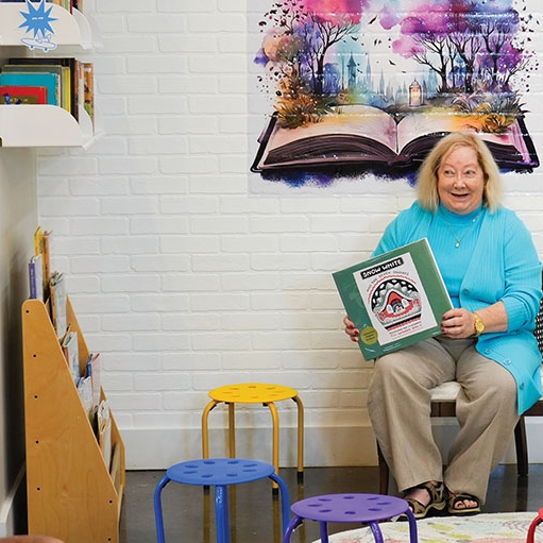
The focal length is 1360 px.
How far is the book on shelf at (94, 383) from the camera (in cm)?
462.5
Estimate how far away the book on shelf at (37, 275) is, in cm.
420.7
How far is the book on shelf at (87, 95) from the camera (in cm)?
459.8
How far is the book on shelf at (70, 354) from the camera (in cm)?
437.5
